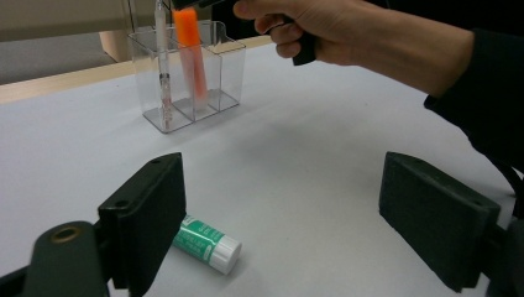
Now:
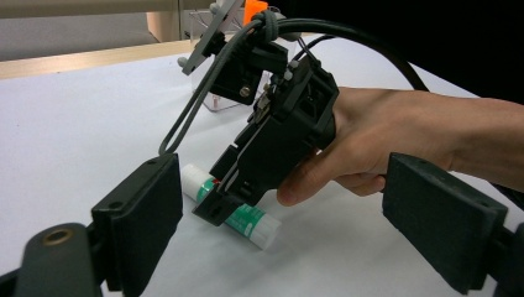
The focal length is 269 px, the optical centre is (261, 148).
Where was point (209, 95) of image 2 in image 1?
[160, 117]
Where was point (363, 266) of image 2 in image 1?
[329, 275]
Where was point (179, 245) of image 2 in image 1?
hidden
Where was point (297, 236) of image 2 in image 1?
[260, 254]
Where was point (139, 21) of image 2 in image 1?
[91, 42]
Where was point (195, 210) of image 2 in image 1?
hidden
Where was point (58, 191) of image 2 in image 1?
out of view
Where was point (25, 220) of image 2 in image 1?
out of view
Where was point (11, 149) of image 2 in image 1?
out of view
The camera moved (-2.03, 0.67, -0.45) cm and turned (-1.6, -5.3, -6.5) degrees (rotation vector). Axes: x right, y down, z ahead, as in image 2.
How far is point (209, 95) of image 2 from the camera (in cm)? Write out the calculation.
In image 1: (160, 117)
Lens distortion: small
With the camera's turn undone = (160, 117) rotated by (1.6, 5.3, 6.5) degrees = (192, 101)
Disparity in x = 192 - 209 = -17 px
Pixels from centre = 192 - 261 = -69 px
Depth = (focal length * move right - pixels from centre * move ahead) / disparity = (269 * (-2.03) - (-69) * (-0.45)) / (-17) = (-546.07 - 31.05) / (-17) = -577.12 / (-17) = 33.9 cm
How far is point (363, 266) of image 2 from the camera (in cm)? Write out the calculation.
In image 1: (329, 275)
Lens distortion: small
With the camera's turn undone = (329, 275) rotated by (1.6, 5.3, 6.5) degrees = (340, 277)
Disparity in x = 340 - 363 = -23 px
Pixels from centre = 340 - 261 = 79 px
Depth = (focal length * move right - pixels from centre * move ahead) / disparity = (269 * (-2.03) - 79 * (-0.45)) / (-23) = (-546.07 - (-35.55)) / (-23) = -510.52 / (-23) = 22.2 cm
